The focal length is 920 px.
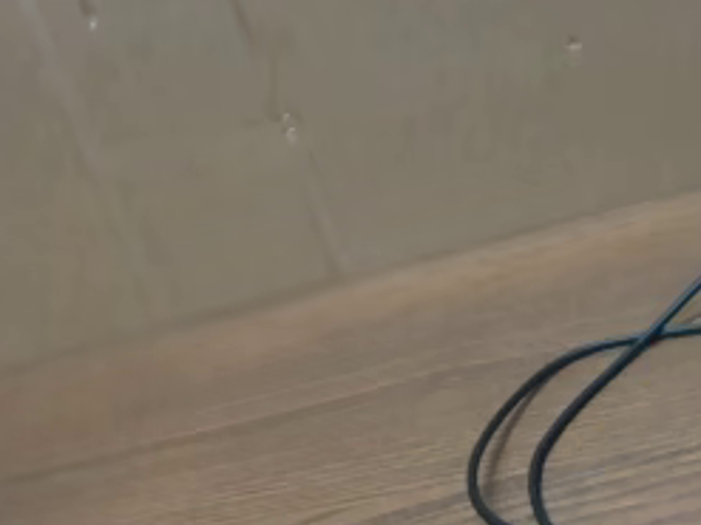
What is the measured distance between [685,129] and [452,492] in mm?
304

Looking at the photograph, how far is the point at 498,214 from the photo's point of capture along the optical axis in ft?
2.04

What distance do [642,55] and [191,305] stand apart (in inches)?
14.10

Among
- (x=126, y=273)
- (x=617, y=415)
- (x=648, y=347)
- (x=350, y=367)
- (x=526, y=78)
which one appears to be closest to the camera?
(x=617, y=415)

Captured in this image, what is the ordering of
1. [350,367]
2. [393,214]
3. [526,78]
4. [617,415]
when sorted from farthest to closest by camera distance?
[393,214]
[526,78]
[350,367]
[617,415]

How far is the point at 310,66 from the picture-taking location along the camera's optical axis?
60.3 cm

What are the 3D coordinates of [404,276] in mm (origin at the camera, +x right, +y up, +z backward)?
(37, -10, -632)

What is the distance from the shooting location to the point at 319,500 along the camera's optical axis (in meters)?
0.43

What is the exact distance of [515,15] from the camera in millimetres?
569

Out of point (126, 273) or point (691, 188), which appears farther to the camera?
point (126, 273)

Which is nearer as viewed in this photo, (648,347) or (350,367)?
(648,347)

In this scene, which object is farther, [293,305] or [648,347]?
[293,305]

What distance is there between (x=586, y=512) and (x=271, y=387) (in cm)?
24.0

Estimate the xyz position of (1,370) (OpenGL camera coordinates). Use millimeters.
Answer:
(-279, -87, -738)

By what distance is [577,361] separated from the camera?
0.46 metres

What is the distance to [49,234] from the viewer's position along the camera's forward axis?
0.68 meters

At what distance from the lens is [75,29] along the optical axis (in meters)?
0.62

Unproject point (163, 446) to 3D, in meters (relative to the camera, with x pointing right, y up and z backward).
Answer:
(-0.109, -0.108, -0.537)

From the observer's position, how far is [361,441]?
0.47m

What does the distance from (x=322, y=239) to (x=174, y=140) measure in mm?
122

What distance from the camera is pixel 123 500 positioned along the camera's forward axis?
496mm

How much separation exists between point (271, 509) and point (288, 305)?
0.24 m

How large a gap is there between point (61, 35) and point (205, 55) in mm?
99
